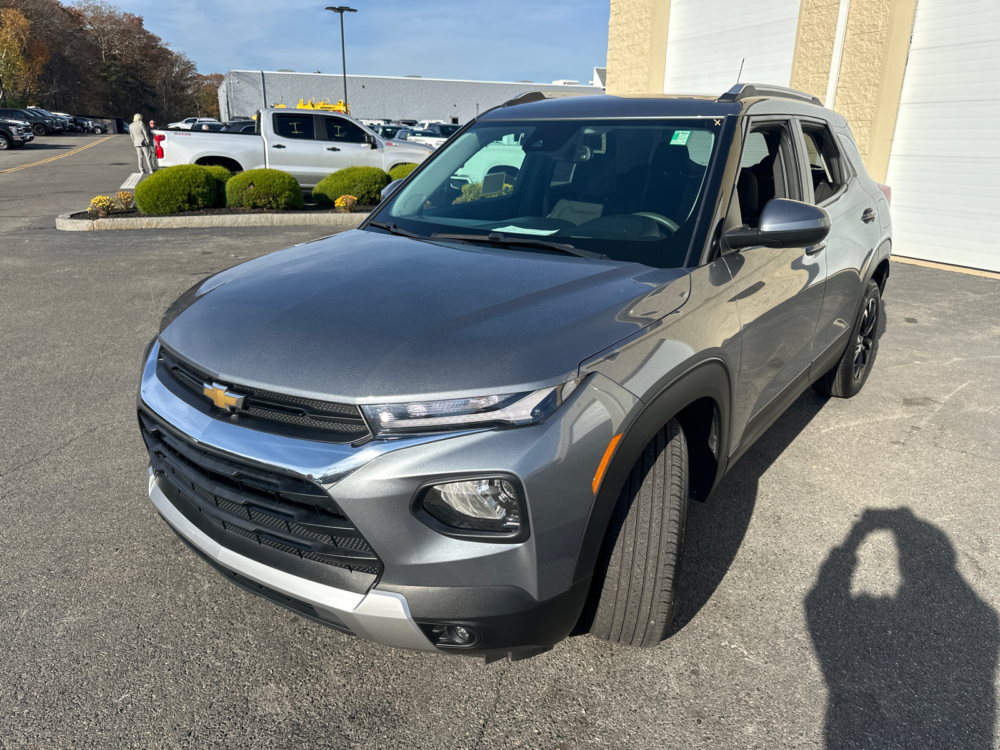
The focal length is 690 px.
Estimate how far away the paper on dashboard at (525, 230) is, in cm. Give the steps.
Edge pixels: (493, 228), (554, 233)
Real span ~ 25.2 cm
Span in the image = sqrt((554 - 493)**2 + (233 - 228)**2) = 61 px
Depth = focal length * real span / span in the image = 690 * 25.2 / 61 = 285.0 cm
